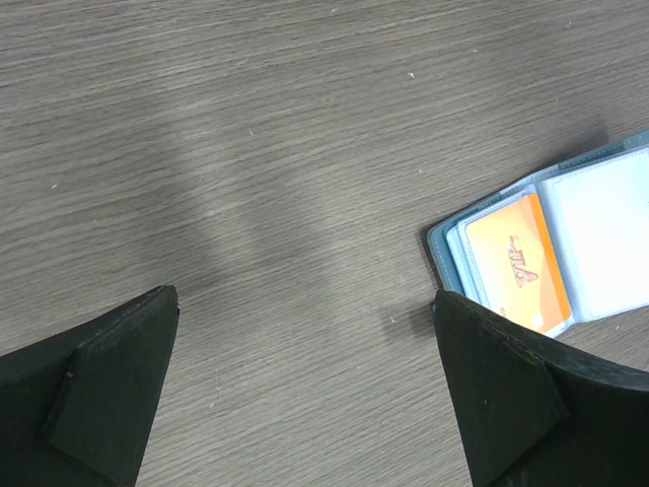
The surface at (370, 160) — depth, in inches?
~9.4 inches
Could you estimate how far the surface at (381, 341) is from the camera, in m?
~0.250 metres
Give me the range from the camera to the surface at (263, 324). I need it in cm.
~22.7 centimetres
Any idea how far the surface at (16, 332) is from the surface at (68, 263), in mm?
~38 millimetres
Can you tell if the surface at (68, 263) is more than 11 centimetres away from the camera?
yes
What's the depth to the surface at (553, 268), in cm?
~27.3 centimetres
